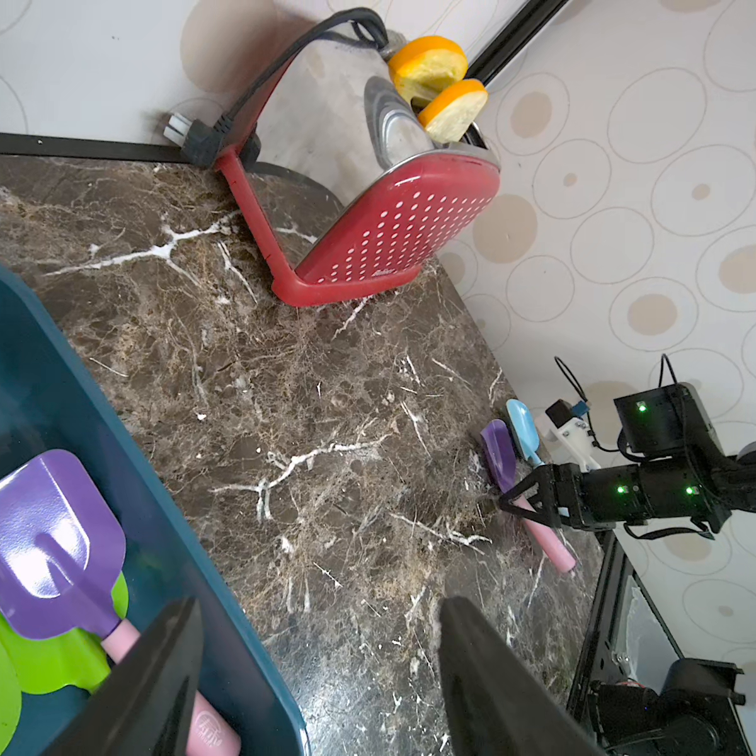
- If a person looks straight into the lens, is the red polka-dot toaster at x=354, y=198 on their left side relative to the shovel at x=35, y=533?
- Yes
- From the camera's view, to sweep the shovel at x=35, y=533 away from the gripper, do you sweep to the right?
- No
